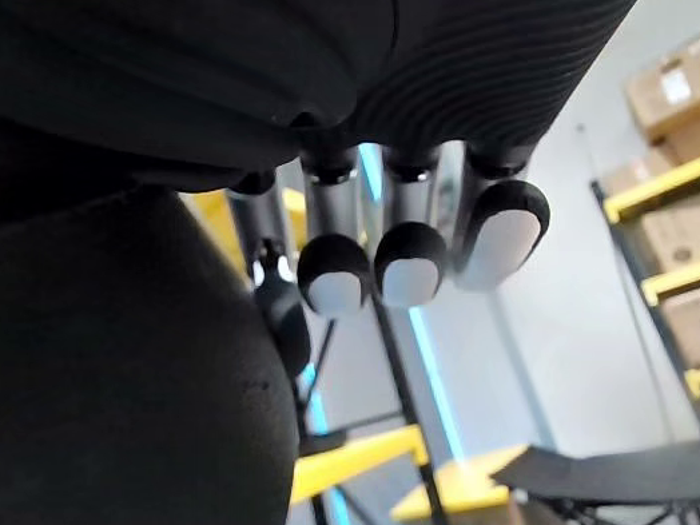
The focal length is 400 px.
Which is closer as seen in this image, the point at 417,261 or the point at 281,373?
the point at 281,373

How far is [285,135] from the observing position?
0.062m

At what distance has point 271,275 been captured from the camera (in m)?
0.094

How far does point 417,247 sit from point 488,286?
2.4cm

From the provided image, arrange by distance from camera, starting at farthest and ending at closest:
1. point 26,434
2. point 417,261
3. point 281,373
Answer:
1. point 417,261
2. point 281,373
3. point 26,434

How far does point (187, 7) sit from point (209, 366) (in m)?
0.047

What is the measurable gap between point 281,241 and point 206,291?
40 millimetres

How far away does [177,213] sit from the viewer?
6.6 cm

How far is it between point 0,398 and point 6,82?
0.037 m

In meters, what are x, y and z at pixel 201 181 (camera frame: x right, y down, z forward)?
(-0.024, -0.013, 0.066)

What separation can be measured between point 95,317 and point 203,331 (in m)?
0.015

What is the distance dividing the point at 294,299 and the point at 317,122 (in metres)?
0.043

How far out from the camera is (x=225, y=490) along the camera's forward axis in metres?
0.063

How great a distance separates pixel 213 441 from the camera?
0.203ft

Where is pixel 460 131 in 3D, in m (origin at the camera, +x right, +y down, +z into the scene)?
(0.021, -0.024, 0.080)

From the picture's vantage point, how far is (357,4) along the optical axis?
5.5 cm

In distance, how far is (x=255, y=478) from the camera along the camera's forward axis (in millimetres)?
67

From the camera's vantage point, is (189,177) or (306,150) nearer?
(189,177)

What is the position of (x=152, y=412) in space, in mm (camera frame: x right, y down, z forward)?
(-29, 22, 57)

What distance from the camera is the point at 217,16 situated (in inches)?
1.91

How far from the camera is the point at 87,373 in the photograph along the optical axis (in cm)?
5.3

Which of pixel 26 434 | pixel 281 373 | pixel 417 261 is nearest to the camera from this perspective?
pixel 26 434
